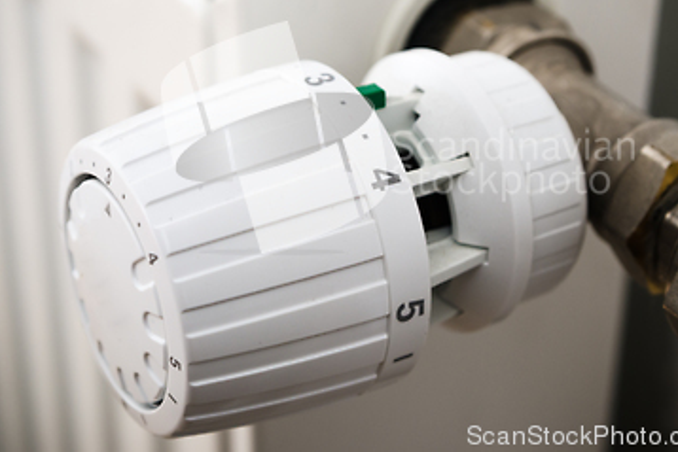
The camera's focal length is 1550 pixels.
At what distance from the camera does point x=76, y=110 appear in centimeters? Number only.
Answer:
33.3
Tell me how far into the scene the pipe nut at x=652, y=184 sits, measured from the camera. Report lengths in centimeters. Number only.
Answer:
26.6
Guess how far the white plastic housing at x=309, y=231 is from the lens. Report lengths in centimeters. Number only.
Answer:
23.2
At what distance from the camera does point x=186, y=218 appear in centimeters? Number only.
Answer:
22.9
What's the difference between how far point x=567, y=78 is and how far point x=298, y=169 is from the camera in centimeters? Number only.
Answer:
5.1
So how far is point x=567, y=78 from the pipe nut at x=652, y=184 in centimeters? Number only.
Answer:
3.0
